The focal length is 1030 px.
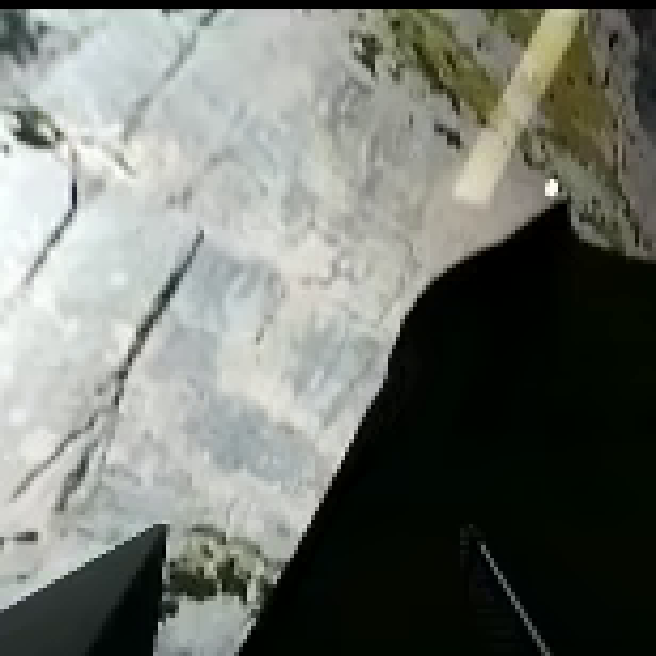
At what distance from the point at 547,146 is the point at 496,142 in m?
0.02

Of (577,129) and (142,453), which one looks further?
(577,129)

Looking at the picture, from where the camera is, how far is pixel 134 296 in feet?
0.72

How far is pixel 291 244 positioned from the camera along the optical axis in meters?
0.25

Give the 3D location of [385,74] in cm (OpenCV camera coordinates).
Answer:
(1.4, -6.3, 26.0)

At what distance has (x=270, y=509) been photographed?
0.841 ft

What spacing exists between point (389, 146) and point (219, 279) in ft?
0.20

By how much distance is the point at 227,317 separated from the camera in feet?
0.78

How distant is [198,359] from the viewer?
0.23 metres

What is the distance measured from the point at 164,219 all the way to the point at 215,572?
0.09 m

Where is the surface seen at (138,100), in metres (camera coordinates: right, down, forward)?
(-0.040, -0.048, 0.216)

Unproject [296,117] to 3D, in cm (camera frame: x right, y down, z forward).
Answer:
(-0.8, -4.9, 24.3)

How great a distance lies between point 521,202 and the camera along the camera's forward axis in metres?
0.30

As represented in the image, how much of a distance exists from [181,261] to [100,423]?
0.04m

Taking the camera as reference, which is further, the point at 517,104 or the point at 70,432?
the point at 517,104

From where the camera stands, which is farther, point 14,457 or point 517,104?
point 517,104

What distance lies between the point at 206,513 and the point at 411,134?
4.34 inches

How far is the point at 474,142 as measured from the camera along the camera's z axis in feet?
0.94

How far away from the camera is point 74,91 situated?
0.21 m

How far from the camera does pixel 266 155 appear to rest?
0.24 meters

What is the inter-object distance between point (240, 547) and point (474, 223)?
111 mm
